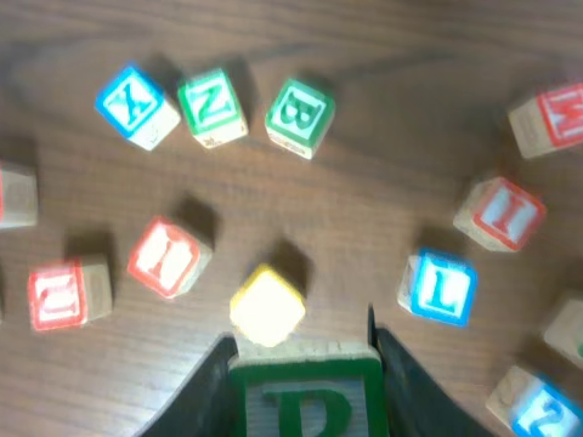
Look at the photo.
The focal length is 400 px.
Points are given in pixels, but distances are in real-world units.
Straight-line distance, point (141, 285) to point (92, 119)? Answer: Approximately 11.0 centimetres.
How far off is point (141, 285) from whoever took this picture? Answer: Approximately 24.2 centimetres.
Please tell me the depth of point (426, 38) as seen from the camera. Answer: Approximately 24.4 centimetres.
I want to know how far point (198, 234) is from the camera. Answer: Approximately 23.9 centimetres.
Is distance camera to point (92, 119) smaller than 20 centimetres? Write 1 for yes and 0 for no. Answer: 0
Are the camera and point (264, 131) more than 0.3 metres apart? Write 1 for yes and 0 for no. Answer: 0
